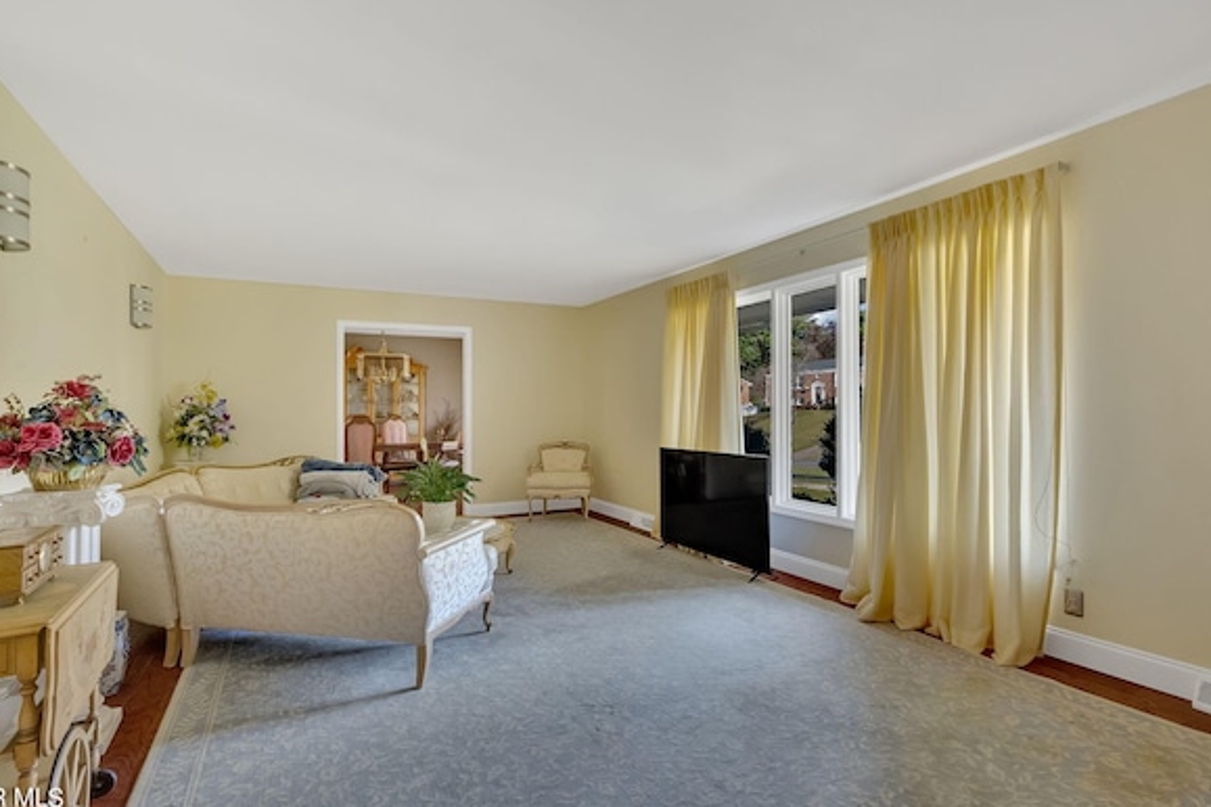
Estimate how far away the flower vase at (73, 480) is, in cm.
238.3
